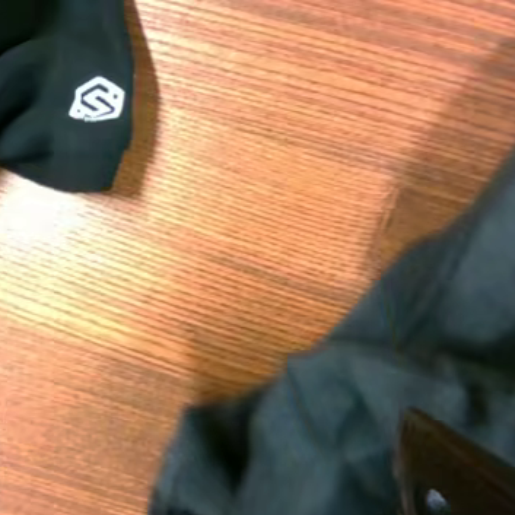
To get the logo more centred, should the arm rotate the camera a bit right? No
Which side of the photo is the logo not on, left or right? Right
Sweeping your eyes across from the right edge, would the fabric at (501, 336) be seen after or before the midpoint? Before
